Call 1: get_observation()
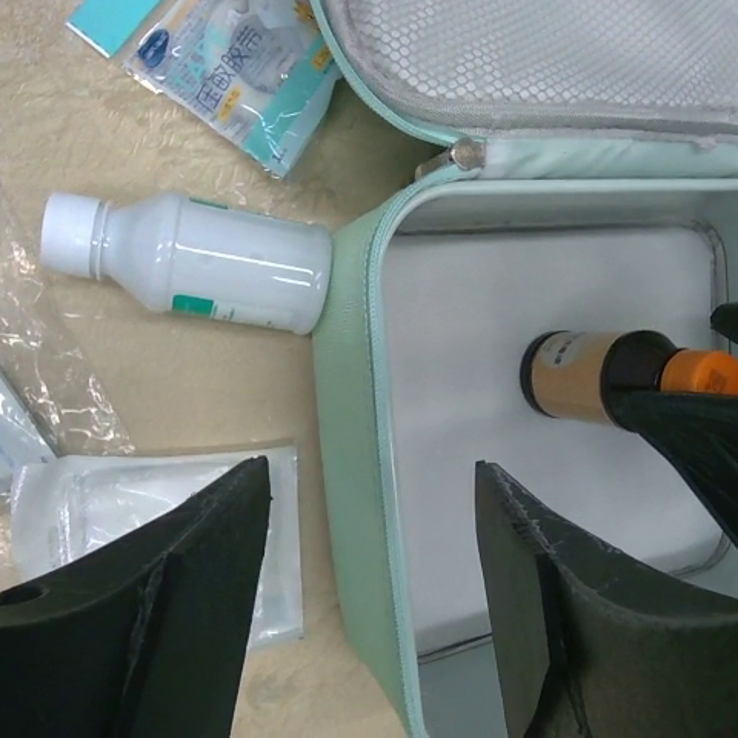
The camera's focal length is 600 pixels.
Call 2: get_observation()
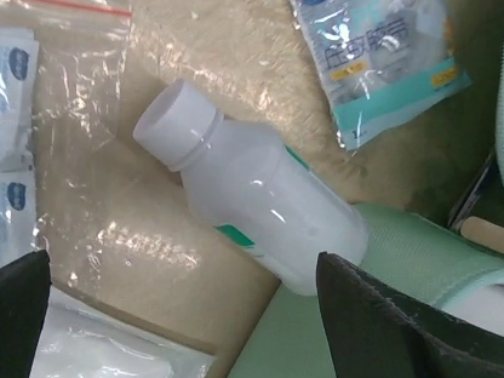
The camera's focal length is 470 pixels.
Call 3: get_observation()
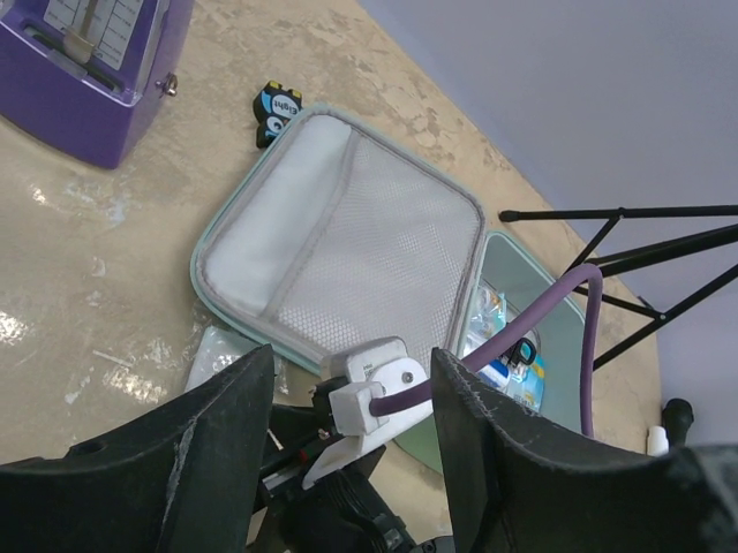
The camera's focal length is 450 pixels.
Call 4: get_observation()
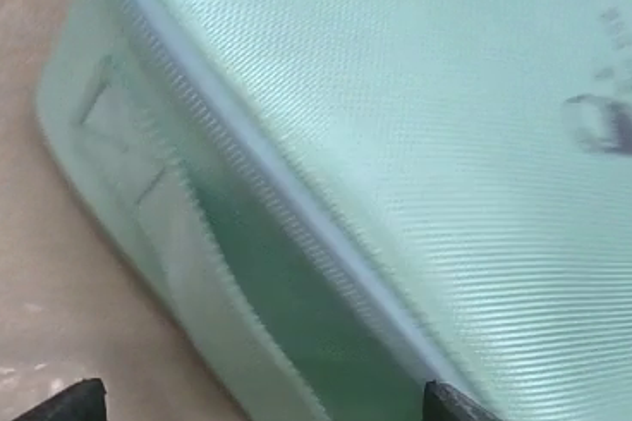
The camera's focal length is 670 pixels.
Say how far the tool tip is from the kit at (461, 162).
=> 3.0 inches
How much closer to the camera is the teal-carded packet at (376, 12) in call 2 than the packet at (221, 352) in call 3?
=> 5.9 inches
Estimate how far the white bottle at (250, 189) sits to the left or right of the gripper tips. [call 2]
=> 0.9 inches right
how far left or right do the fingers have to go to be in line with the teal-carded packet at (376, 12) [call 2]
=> 3.2 inches right
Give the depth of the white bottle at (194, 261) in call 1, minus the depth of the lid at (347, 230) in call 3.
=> -7.3 inches
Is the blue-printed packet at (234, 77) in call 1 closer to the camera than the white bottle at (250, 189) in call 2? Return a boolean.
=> False
